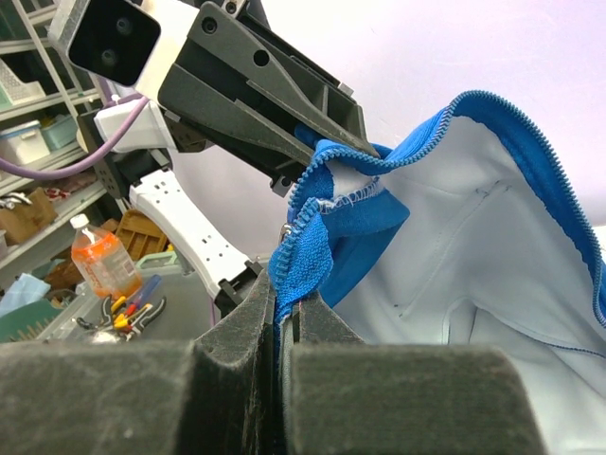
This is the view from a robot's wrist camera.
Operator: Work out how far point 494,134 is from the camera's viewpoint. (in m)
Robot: around 0.174 meters
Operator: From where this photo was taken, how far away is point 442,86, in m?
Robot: around 0.613 meters
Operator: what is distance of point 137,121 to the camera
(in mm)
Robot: around 410 millimeters
